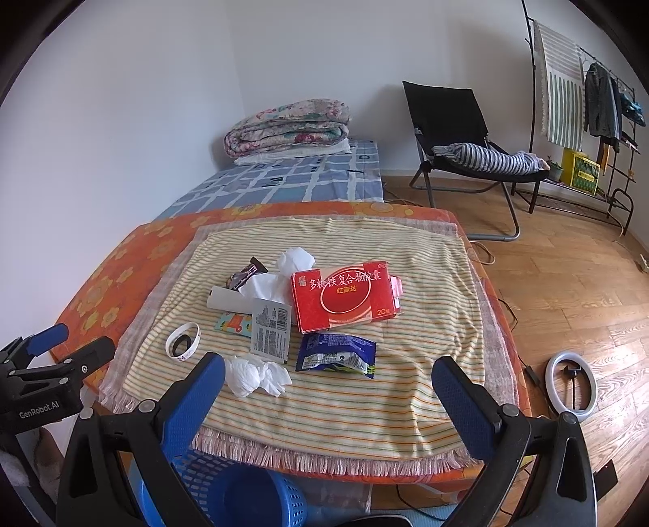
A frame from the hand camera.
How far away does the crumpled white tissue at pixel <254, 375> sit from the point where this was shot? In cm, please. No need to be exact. 27cm
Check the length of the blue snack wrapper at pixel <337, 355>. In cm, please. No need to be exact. 10cm
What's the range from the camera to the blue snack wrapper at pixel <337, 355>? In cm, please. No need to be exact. 29cm
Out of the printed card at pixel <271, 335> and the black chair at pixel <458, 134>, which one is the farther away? the black chair
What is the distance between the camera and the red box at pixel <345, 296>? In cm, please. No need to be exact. 33cm
